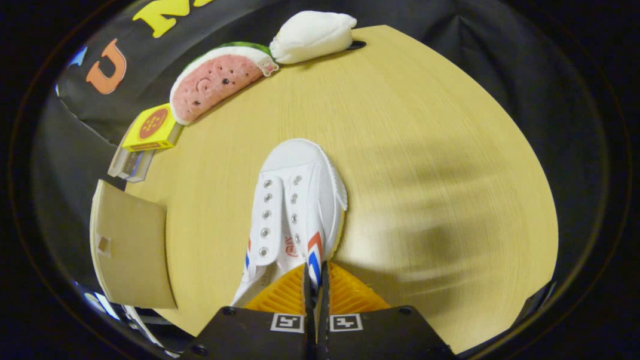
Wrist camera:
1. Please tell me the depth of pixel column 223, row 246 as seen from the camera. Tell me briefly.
Depth: 20.7 cm.
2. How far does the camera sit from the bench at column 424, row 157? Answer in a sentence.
That's 17.1 cm.
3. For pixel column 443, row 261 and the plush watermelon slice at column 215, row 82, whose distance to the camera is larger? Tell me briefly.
the plush watermelon slice at column 215, row 82
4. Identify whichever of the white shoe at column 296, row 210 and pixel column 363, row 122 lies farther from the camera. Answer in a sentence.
Pixel column 363, row 122 is the more distant one.
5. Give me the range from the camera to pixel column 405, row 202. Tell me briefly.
Roughly 15.8 cm from the viewpoint.
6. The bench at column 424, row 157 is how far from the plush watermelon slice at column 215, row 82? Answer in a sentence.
I get 41.4 cm.
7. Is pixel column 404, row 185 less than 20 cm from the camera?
Yes.
